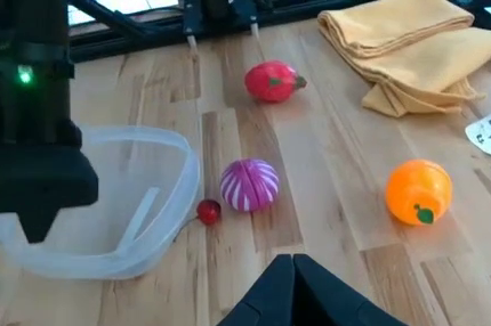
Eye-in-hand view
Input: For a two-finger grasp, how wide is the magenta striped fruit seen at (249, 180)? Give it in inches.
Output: 2.1 inches
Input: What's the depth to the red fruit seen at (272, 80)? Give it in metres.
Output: 0.461 metres
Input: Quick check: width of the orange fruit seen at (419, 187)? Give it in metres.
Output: 0.052 metres
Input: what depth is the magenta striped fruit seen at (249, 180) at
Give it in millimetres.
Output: 348 millimetres
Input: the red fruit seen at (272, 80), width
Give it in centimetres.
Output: 5.8 centimetres
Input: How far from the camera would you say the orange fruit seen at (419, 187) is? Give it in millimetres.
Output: 305 millimetres
